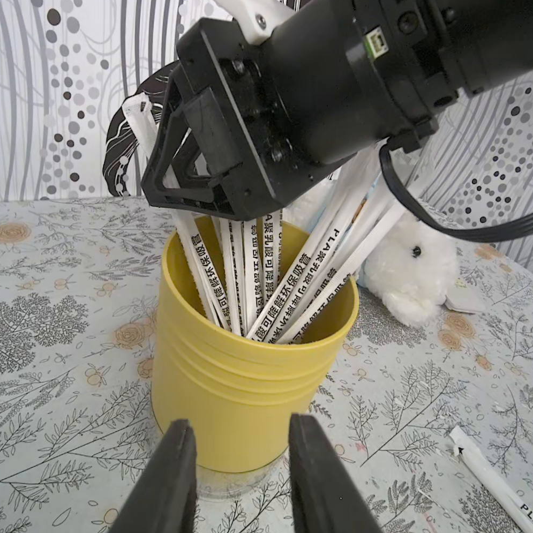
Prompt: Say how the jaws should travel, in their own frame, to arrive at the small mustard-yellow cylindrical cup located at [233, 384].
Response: left: 0.002 m, down: 0.058 m, forward: 0.065 m

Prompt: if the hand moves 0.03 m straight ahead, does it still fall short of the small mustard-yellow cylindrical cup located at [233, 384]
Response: yep

